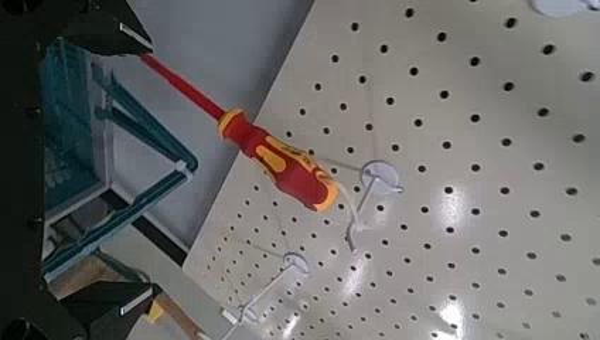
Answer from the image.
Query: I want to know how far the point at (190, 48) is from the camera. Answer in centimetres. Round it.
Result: 35 centimetres or so.
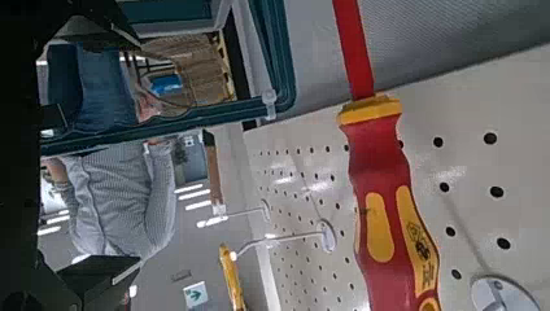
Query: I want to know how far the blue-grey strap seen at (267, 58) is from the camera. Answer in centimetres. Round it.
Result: 17 centimetres or so.
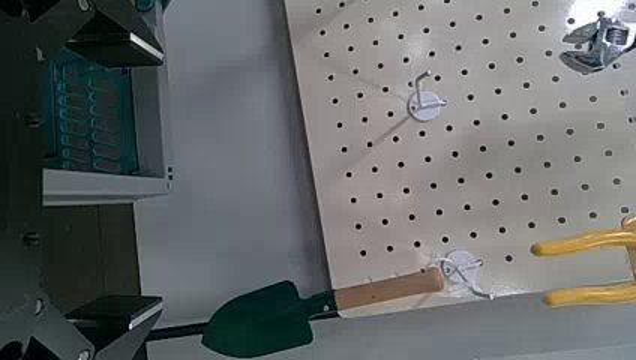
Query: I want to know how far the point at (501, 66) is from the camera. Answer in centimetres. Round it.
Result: 35 centimetres or so.
